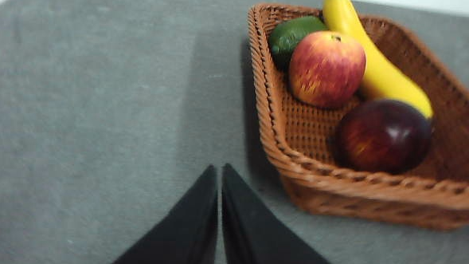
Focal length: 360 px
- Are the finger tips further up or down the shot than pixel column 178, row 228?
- Up.
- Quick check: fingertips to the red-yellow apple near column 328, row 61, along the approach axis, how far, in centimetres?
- 20.5 cm.
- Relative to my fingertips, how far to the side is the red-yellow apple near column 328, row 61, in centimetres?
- Right 9.5 cm.
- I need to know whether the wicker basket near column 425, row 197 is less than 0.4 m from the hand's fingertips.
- Yes.
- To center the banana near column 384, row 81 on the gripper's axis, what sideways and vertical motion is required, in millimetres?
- Right 157 mm and down 45 mm.
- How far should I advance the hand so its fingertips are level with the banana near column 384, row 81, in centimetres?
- 22.3 cm.
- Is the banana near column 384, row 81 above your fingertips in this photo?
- Yes.
